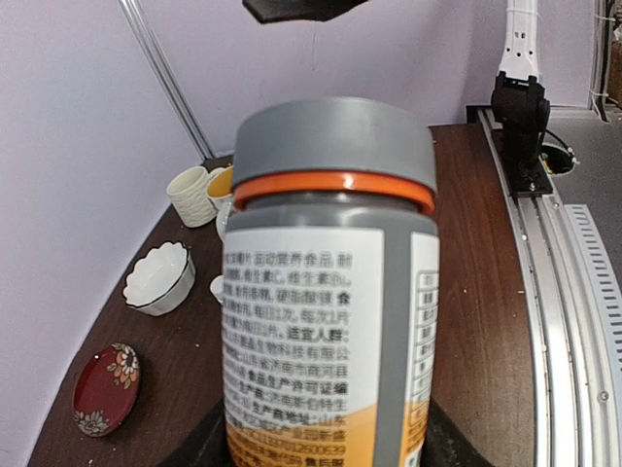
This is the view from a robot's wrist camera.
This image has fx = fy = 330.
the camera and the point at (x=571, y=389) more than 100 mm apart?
Yes
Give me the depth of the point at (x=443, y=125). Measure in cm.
The depth is 62.1 cm.
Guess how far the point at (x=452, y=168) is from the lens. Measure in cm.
Somewhere near 51.4 cm.
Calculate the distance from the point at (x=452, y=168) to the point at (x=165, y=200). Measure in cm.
I get 65.7 cm.
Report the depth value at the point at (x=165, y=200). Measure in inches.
Around 29.8 in.
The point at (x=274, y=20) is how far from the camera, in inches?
I'd estimate 4.7 in.
